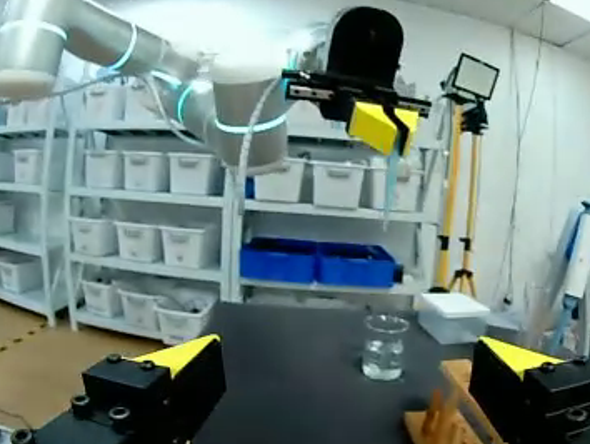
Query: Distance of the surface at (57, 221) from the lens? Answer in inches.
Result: Somewhere near 95 inches.
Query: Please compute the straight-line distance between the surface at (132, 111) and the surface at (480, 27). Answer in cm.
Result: About 271 centimeters, straight-line.
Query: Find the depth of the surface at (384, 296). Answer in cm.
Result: About 233 centimeters from the camera.
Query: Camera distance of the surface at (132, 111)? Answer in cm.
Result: About 195 centimeters from the camera.
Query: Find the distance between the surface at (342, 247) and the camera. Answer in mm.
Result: Estimated at 2337 millimeters.
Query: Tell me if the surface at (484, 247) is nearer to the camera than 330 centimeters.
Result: yes
